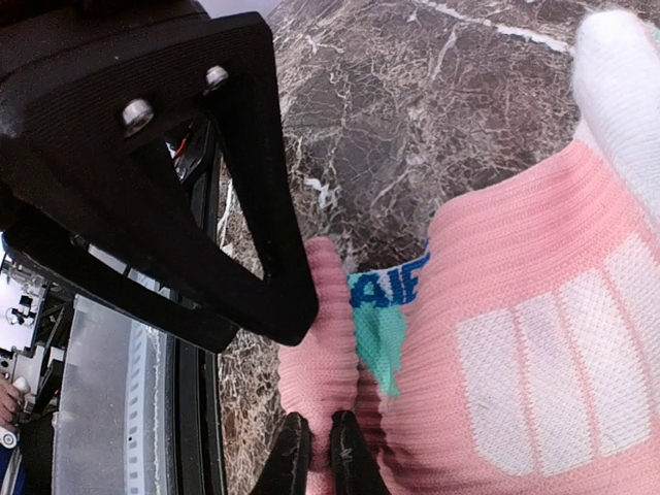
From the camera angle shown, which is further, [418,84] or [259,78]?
[418,84]

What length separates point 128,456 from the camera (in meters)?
0.192

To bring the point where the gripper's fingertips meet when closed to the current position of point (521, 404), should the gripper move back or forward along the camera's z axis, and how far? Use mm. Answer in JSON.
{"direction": "back", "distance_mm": 34}

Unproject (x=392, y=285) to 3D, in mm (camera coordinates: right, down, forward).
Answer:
(21, 11, 101)

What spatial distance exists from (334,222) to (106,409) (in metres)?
0.270

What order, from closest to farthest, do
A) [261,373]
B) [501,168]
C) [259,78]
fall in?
[259,78] → [501,168] → [261,373]

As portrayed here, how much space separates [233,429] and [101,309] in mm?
336

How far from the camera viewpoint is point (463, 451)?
6.2cm

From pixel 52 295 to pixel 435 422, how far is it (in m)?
3.309

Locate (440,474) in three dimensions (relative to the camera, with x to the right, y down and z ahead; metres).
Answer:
(0.027, 0.050, 0.064)

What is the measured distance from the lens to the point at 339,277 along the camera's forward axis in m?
0.105

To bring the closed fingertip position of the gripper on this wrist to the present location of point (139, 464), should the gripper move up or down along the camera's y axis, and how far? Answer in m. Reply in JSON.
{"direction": "down", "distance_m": 0.087}

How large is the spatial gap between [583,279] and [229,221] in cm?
19.0

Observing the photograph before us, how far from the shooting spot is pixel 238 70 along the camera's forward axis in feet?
0.227

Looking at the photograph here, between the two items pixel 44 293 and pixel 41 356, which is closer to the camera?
pixel 41 356

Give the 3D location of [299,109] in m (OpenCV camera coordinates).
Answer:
(-0.013, -0.086, 0.208)

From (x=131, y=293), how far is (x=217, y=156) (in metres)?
0.210

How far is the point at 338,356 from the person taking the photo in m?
0.092

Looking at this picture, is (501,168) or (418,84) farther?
(418,84)

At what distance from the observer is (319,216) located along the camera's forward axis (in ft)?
0.503

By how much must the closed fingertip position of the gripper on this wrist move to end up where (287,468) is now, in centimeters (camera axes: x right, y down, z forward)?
(-0.7, -0.5, -2.9)

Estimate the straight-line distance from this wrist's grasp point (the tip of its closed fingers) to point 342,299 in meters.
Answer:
0.038

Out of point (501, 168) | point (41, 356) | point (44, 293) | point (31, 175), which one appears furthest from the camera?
point (44, 293)

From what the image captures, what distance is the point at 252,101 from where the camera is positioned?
0.075m

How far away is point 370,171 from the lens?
141 millimetres

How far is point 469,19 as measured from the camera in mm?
134
